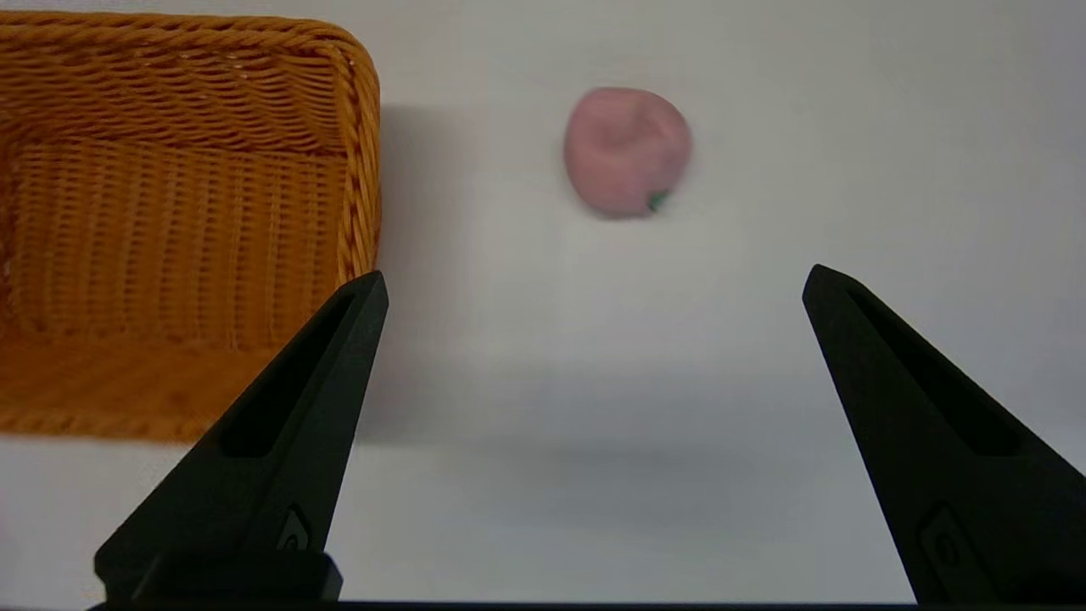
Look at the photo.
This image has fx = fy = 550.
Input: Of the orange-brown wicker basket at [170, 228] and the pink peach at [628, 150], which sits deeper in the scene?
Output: My answer is the orange-brown wicker basket.
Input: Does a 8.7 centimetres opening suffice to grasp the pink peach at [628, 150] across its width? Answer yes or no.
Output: Yes.
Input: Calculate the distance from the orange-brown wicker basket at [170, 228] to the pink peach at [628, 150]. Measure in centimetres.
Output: It's about 27 centimetres.
